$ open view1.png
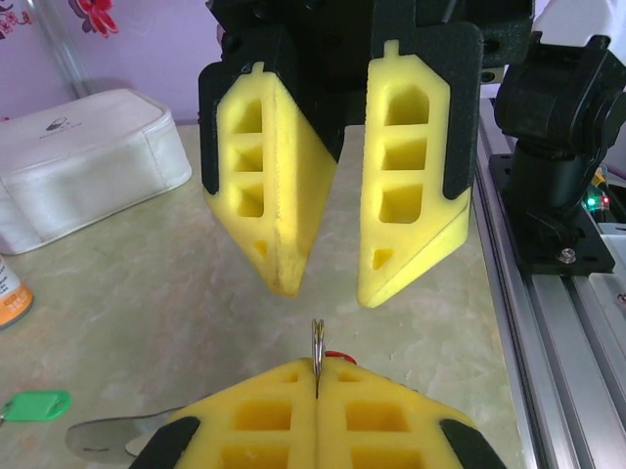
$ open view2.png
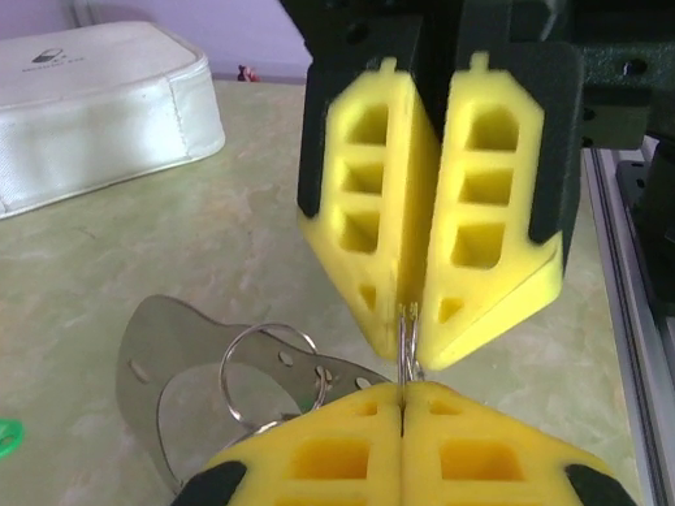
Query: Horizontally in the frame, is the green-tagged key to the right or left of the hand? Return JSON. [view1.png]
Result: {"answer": "left"}
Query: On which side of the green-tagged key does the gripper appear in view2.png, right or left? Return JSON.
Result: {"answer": "right"}
